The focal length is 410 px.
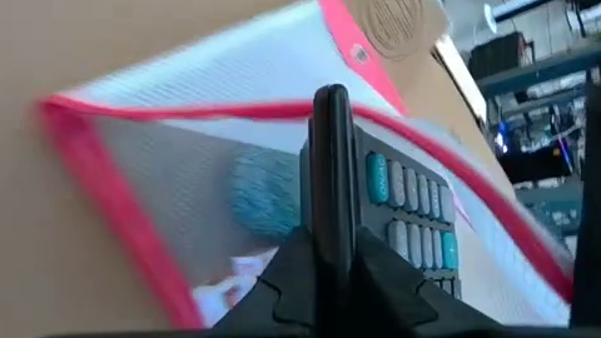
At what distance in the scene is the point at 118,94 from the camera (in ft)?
0.625

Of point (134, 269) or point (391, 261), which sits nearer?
point (391, 261)

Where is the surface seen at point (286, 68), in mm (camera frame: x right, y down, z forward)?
(-10, -68, 279)

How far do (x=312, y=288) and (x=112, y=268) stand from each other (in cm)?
13.8

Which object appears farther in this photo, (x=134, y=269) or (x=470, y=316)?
(x=134, y=269)

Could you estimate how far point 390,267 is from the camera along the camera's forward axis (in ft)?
0.268

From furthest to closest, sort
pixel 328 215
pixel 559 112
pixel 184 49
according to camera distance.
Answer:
pixel 559 112, pixel 184 49, pixel 328 215

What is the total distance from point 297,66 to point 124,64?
0.123m

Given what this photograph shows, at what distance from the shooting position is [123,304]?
177mm

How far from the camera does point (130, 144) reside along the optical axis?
0.621 ft

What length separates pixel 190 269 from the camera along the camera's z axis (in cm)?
19.7

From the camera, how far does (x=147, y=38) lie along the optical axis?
21.2cm

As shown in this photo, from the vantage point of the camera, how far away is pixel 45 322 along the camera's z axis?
6.06 inches

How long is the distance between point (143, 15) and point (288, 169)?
11.3cm

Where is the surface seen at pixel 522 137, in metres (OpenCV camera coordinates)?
(1.497, -0.213, 2.782)

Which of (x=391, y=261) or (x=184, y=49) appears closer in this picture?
(x=391, y=261)

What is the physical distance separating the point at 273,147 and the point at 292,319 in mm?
186

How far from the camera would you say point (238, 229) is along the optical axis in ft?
0.725

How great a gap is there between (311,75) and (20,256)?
0.688 feet

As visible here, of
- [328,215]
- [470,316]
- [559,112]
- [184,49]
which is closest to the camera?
[470,316]

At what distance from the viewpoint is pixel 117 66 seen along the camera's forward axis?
0.196 metres

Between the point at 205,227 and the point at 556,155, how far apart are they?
9.223 ft

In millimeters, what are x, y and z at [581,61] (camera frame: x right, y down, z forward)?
(984, -374, 1456)
